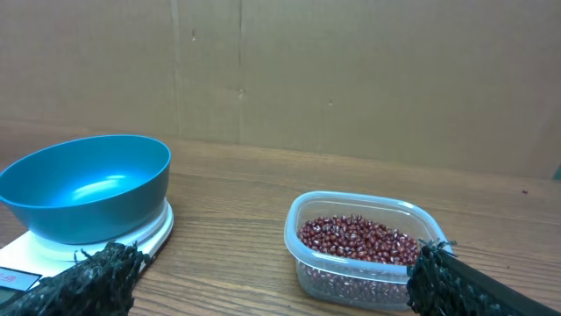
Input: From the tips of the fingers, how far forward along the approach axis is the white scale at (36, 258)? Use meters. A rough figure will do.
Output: 0.15 meters
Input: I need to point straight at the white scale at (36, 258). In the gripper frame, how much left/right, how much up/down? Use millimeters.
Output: left: 254 millimeters / down: 148 millimeters
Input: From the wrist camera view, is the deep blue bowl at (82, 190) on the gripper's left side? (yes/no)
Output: yes
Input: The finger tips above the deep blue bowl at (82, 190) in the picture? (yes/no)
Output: no
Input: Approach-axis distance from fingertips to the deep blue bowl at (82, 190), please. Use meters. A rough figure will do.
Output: 0.25 meters
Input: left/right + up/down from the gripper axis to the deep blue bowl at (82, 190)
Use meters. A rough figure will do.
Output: left: 0.26 meters / down: 0.12 meters
